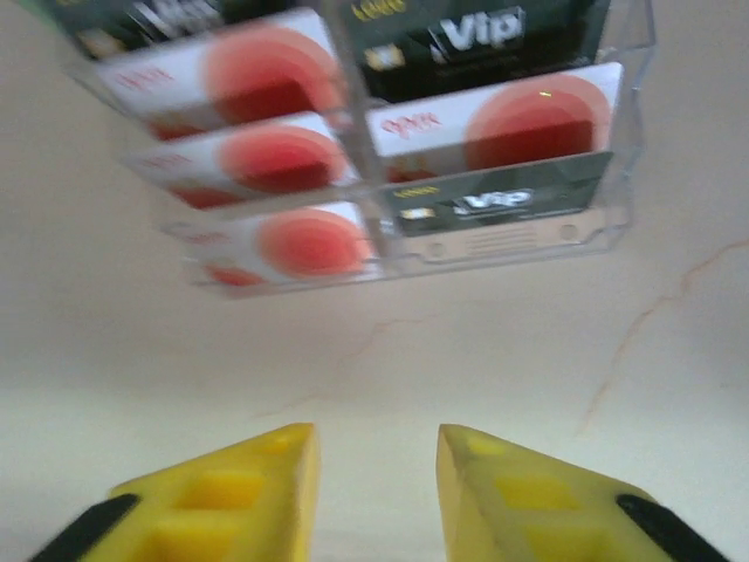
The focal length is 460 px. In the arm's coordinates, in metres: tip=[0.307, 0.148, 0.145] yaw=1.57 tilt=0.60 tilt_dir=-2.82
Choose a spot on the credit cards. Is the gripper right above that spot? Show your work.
Credit cards: pixel (492, 117)
Spot straight below the gripper: (435, 376)
Gap right in the image ≈ 0.027 m
Gap up in the image ≈ 0.099 m
Image right, in the arm's axes = (cos(yaw), sin(yaw)) = (cos(1.57), sin(1.57)) = (0.001, 1.000)
Image up, in the arm's axes = (-sin(yaw), cos(yaw)) = (-1.000, 0.001)
Move = gap right × image right + gap up × image up = 0.027 × (0.001, 1.000) + 0.099 × (-1.000, 0.001) = (-0.099, 0.027) m
New position = tip + move = (0.307, 0.148) + (-0.099, 0.027) = (0.208, 0.175) m
Length of the move = √((-0.099)² + 0.027²) = 0.103 m
Lined up (within 0.02 m)? 0.103 ≥ 0.02, so no
